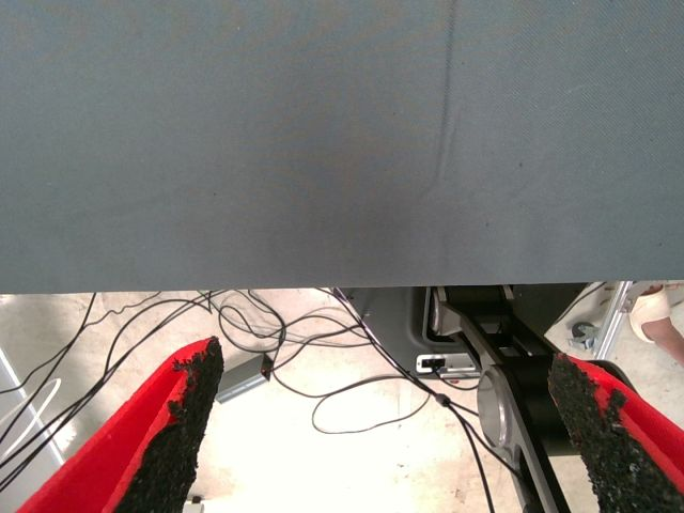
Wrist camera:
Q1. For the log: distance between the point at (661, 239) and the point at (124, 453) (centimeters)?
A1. Roughly 30.0cm

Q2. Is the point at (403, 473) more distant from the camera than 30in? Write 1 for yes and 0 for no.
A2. 1

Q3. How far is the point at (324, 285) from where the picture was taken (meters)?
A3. Roughly 0.262m

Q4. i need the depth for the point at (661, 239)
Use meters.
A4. Roughly 0.254m

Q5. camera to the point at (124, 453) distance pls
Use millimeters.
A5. Roughly 64mm

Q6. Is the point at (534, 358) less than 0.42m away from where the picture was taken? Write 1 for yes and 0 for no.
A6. 0

